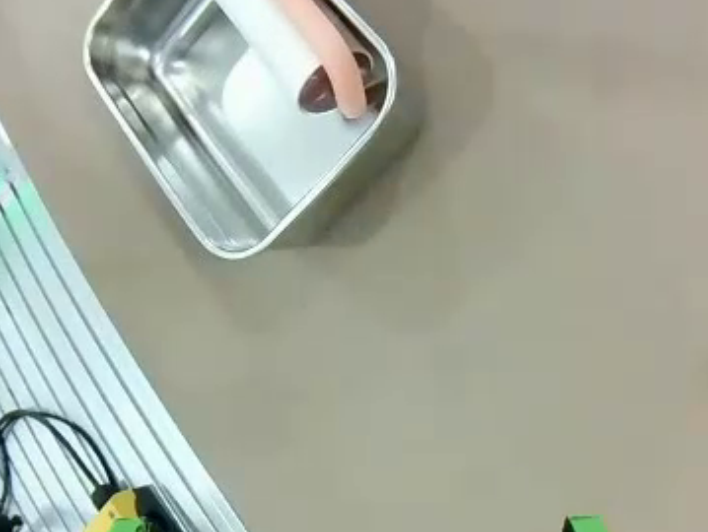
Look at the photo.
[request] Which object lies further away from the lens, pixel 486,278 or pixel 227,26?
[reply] The more distant is pixel 227,26.
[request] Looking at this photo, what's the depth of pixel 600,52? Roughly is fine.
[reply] I'd estimate 0.31 meters.
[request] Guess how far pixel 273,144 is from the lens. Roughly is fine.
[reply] Roughly 0.39 meters from the viewpoint.
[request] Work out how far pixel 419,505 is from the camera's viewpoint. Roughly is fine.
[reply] Depth: 0.34 meters.
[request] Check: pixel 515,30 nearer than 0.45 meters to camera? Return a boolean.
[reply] True
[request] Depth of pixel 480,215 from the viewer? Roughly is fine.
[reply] The camera is 0.34 meters from pixel 480,215.
